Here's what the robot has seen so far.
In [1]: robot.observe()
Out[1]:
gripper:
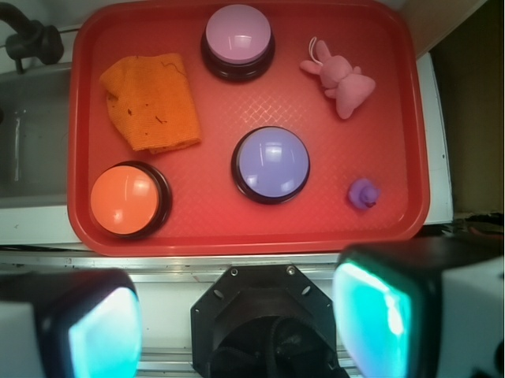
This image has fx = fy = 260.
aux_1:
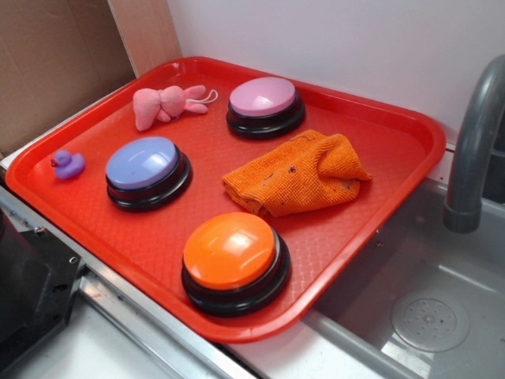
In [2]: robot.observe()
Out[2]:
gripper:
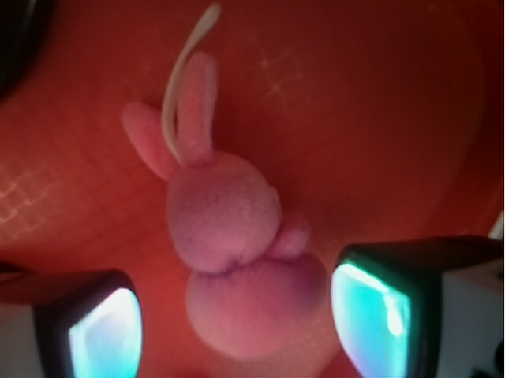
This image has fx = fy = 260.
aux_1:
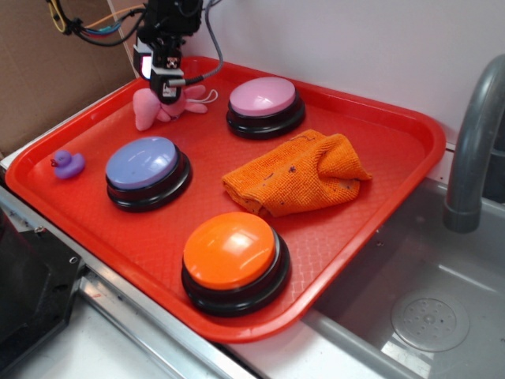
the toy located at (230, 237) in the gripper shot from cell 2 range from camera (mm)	65
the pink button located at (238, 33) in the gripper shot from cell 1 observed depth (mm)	271
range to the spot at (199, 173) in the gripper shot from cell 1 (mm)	292
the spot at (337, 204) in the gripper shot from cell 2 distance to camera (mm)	100
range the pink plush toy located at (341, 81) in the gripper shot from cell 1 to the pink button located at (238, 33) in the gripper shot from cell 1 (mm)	122
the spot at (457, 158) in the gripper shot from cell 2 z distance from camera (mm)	95
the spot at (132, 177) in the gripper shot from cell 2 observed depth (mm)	89
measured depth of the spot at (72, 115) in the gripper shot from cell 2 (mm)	80
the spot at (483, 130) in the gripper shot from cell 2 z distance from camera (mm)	90
